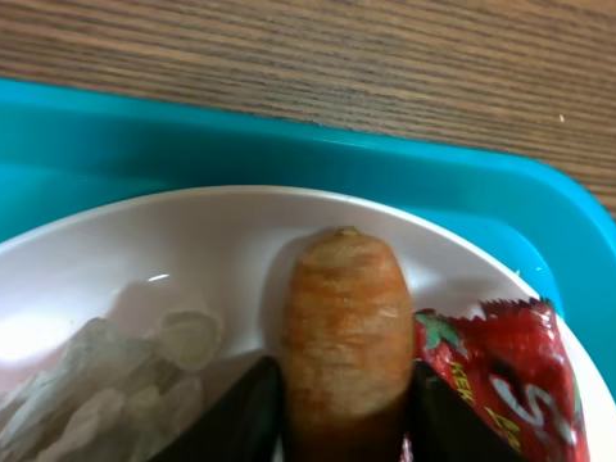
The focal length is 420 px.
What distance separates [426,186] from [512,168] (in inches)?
0.88

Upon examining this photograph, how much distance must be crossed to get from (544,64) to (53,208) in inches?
5.52

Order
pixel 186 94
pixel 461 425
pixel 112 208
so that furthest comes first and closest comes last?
1. pixel 186 94
2. pixel 112 208
3. pixel 461 425

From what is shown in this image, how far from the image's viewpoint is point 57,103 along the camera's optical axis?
8.7 cm

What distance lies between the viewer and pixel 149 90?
0.344 feet

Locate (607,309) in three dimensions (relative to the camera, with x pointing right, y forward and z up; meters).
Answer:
(0.082, 0.106, -0.022)

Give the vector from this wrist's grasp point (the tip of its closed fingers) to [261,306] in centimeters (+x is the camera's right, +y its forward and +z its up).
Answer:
(-1.8, 0.5, 1.6)

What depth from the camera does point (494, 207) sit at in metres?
0.11

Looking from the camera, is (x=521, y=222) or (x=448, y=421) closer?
(x=448, y=421)

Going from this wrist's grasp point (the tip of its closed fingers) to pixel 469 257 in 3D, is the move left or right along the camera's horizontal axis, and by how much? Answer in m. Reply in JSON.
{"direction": "right", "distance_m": 0.030}

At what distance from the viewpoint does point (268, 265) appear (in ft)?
0.32

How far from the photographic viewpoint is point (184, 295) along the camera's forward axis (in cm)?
9.7

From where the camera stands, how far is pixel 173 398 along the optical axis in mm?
94

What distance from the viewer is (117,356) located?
3.64 inches

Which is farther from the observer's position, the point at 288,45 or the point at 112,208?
the point at 288,45

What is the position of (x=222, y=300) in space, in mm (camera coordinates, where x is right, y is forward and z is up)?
(-20, 99, -16)

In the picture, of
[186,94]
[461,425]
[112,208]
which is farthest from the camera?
[186,94]

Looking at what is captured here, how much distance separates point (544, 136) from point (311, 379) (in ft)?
0.33

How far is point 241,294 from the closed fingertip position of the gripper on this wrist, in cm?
3.0

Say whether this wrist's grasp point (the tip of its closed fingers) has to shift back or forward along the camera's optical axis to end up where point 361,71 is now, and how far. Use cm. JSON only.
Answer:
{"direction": "forward", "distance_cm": 1.8}

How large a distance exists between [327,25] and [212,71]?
0.110 ft

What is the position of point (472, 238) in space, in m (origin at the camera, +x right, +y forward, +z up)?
(0.046, 0.112, -0.002)

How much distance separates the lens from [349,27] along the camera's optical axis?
0.370ft

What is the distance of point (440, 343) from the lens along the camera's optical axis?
97 mm

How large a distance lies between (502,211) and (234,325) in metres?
0.08

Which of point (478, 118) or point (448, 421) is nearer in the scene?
point (448, 421)

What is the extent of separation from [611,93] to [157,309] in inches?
5.81
